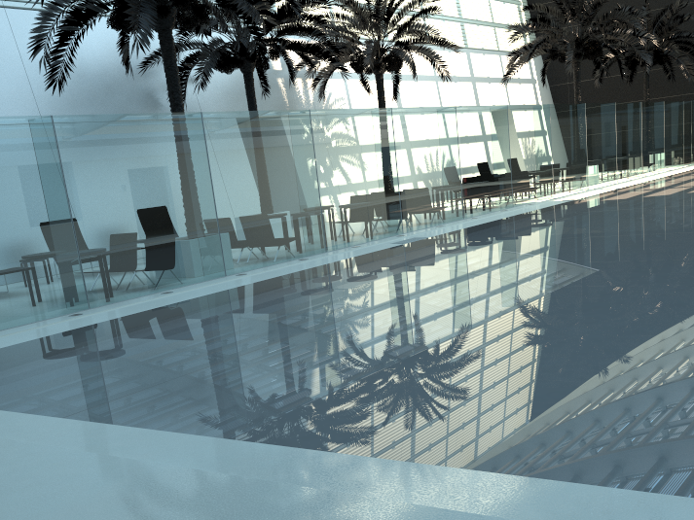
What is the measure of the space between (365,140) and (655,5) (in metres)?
26.9

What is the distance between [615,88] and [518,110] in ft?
63.2

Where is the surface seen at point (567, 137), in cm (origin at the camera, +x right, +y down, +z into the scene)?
(670, -364, 2675)

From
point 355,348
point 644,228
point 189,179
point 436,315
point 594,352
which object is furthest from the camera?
point 644,228

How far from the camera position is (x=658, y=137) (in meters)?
34.3

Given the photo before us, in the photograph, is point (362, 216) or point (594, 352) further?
point (362, 216)

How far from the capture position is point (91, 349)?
917cm

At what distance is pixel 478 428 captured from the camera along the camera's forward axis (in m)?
4.98

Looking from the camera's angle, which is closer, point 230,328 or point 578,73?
point 230,328

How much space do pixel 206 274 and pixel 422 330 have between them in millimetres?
6719

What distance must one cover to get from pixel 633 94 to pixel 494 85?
7.18 meters

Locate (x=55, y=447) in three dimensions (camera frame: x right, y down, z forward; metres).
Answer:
(-1.89, 1.21, 5.40)

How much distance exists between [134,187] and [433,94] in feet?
73.3

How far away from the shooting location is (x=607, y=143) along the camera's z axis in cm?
2962

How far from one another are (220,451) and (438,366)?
2.20m

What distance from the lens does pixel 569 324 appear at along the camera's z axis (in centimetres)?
769

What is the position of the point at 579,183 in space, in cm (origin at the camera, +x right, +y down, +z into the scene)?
(733, -236, 2755)

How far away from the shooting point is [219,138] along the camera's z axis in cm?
1452

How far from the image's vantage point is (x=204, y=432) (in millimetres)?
5533

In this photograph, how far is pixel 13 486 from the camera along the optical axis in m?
4.71

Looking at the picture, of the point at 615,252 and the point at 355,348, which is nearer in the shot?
the point at 355,348

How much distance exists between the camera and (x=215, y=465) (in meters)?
4.76

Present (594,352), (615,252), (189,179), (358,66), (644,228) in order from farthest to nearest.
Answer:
(358,66), (644,228), (189,179), (615,252), (594,352)
